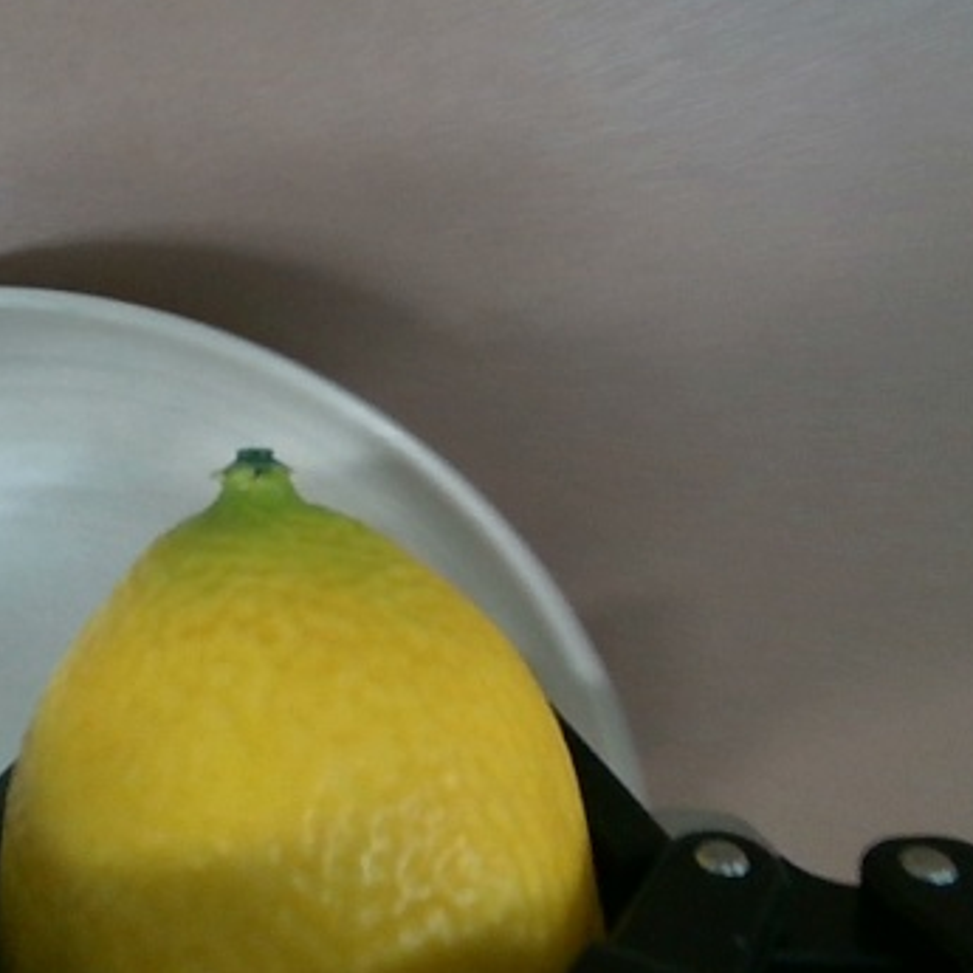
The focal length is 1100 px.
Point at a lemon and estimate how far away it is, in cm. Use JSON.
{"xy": [291, 788], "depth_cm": 10.0}
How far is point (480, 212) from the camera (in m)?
0.169
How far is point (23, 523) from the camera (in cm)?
16.8
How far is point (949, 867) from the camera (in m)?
0.103
